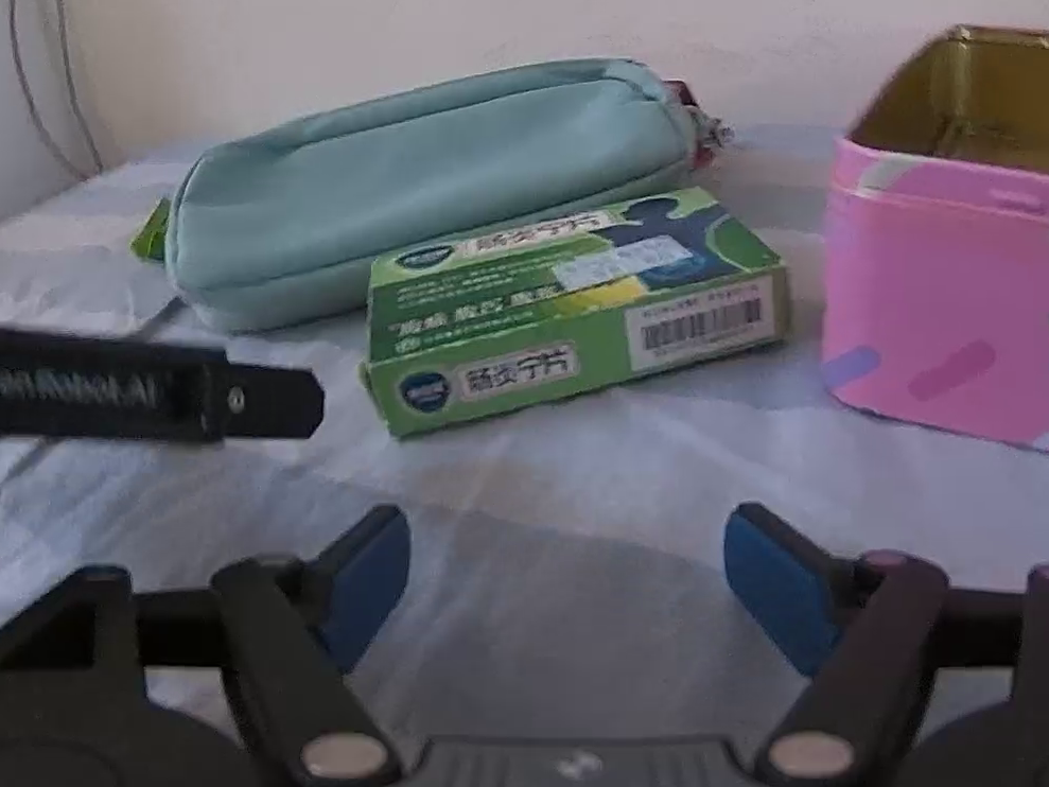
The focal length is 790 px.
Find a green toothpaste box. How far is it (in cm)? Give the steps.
Pixel: (495, 322)
Edge pixels: (368, 351), (776, 255)
Apparent size = √((776 - 368)² + (351 - 255)²) = 419 px
Physical size ≈ 12.1 cm
Depth = focal length × physical size / apparent size = 790 × 12.1 / 419 = 22.8 cm
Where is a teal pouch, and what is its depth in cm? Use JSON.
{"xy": [283, 217], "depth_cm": 28.9}
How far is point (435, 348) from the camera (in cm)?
21.0
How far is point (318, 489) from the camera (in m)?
0.21
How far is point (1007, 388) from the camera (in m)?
0.17
